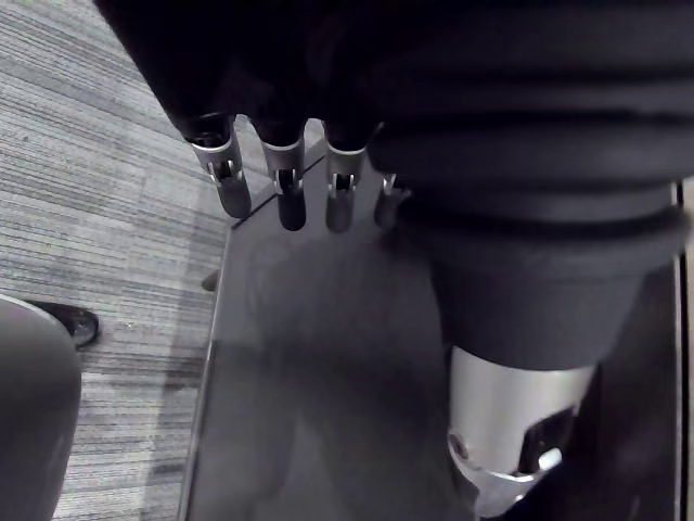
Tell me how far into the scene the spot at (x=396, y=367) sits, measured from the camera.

That's 14.4 cm.

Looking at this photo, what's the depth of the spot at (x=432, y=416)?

The spot at (x=432, y=416) sits about 12.4 cm away.

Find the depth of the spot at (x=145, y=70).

About 7.6 cm.

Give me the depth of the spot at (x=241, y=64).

It's about 6.4 cm away.

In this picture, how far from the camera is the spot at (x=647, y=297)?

7.7 cm or so.

